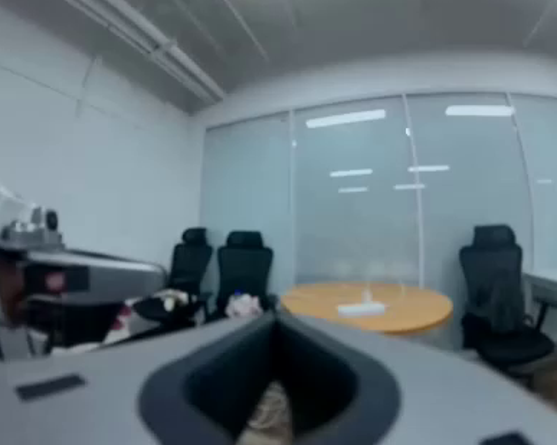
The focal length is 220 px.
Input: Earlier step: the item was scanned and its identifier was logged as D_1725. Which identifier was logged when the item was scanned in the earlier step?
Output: D_1725
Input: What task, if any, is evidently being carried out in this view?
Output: No clear task is evident
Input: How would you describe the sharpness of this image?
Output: The image is soft and somewhat blurry throughout.
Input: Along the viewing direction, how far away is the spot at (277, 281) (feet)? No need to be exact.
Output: About 6 feet
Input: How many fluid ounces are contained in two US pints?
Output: 32 US fluid ounces
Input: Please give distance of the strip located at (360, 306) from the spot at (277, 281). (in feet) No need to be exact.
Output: About 4 feet
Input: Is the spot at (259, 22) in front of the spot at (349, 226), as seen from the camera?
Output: No
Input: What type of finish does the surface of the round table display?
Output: Light wood finish
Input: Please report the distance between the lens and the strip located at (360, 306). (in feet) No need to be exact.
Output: About 3 feet
